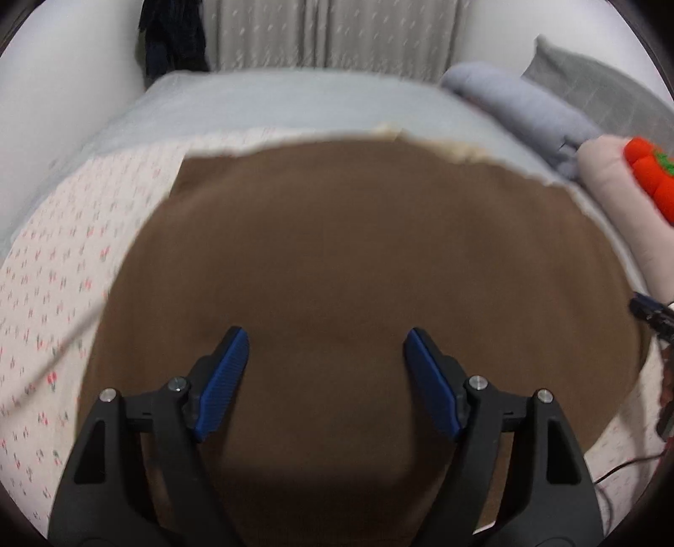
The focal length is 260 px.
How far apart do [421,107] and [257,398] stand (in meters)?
0.760

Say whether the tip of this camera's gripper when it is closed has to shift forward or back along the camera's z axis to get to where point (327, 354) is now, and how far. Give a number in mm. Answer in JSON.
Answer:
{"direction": "back", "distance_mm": 24}

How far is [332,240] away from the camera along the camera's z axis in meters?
0.139

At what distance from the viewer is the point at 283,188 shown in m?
0.163

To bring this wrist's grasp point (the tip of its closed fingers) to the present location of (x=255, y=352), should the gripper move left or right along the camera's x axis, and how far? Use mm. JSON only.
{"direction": "left", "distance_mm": 30}

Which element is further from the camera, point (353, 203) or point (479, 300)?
point (353, 203)

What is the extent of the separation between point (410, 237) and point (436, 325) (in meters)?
0.053

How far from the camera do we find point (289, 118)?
413 millimetres

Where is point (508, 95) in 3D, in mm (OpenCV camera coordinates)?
(662, -627, 602)

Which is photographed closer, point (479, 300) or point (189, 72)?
point (479, 300)

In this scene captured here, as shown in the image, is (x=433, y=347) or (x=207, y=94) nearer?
(x=433, y=347)

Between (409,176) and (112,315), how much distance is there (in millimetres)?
220

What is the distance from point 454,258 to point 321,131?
335mm

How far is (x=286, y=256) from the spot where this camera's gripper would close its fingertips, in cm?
4.6

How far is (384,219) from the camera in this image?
0.489ft

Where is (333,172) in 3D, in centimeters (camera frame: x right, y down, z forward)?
(0.5, -6.7, 17.4)

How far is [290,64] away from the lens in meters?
1.504

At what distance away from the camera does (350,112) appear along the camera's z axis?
18.34 inches

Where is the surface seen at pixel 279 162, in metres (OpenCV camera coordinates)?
(-0.036, -0.082, 0.187)

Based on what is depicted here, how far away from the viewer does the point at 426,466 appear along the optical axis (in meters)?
0.077

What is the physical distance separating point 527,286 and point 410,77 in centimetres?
231.4

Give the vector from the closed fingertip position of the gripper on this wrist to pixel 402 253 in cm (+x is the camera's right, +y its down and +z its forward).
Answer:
(4.1, -4.3, 0.6)

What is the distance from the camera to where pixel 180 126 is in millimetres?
398

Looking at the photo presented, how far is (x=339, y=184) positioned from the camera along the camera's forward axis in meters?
0.165

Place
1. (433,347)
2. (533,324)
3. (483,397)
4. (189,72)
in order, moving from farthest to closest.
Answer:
(189,72)
(533,324)
(433,347)
(483,397)

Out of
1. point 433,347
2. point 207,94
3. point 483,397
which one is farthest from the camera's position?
point 207,94

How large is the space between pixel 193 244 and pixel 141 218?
0.147m
